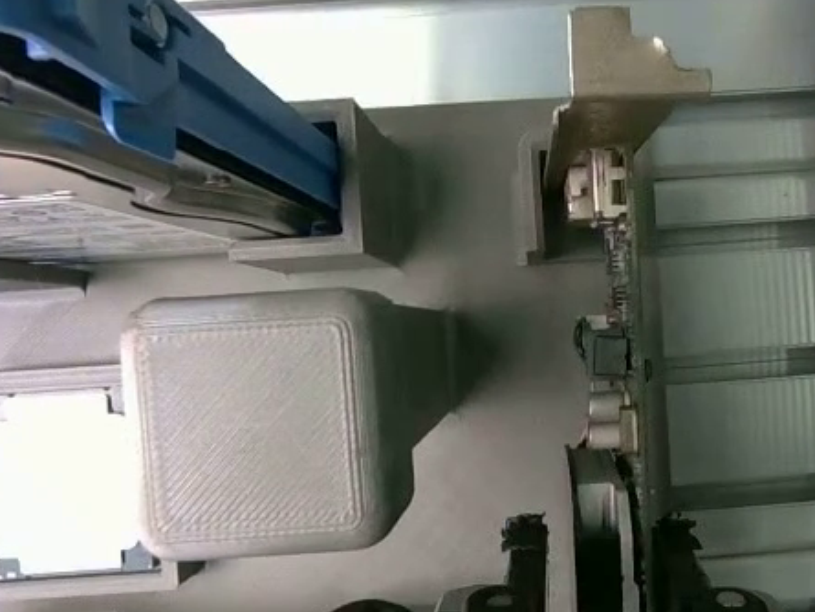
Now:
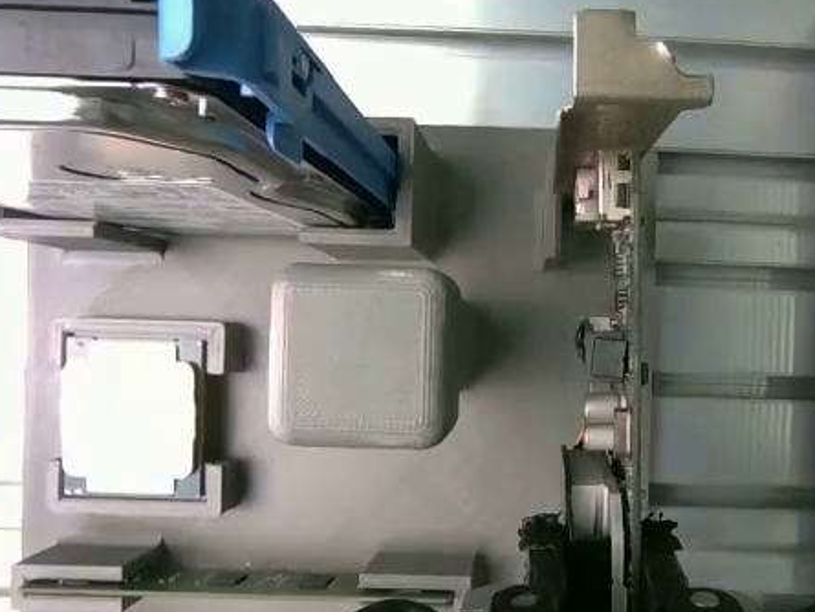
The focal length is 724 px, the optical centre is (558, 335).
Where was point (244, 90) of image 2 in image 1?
[33, 50]
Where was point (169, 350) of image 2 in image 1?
[99, 401]
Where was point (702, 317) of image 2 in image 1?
[708, 289]
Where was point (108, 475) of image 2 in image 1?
[44, 553]
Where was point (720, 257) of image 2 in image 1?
[719, 217]
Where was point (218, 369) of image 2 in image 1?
hidden
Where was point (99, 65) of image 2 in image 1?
out of view
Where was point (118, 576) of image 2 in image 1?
out of view
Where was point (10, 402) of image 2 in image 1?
out of view
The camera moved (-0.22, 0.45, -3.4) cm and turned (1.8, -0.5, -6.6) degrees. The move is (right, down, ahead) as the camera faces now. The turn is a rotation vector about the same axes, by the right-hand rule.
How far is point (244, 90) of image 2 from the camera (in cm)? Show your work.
Match in image 1: (33, 50)
Lens distortion: too large to triangulate
Estimated depth ~ 10.7 cm
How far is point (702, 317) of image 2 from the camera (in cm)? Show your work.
Match in image 1: (708, 289)
Lens distortion: small
With the camera's turn undone = (708, 289) rotated by (-1.8, 0.5, 6.6) degrees = (717, 330)
Parallax in x = 717 - 702 = 15 px
Pixels from centre = 717 - 558 = 159 px
Depth = (focal length * move right - pixels from centre * move ahead) / parallax = (724 * (-0.22) - 159 * (-3.4)) / 15 = (-159.28 - (-540.6)) / 15 = 381.32 / 15 = 25.4 cm
